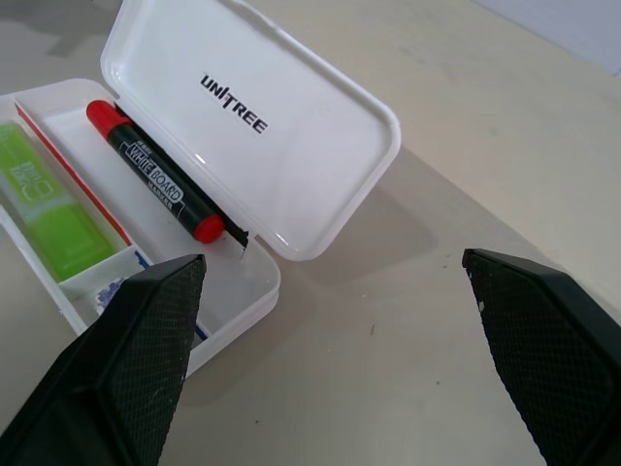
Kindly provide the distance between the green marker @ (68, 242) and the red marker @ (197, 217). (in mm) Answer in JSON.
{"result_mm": 64}
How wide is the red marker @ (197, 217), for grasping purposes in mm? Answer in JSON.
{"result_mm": 17}
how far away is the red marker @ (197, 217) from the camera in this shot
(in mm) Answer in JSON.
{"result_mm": 204}
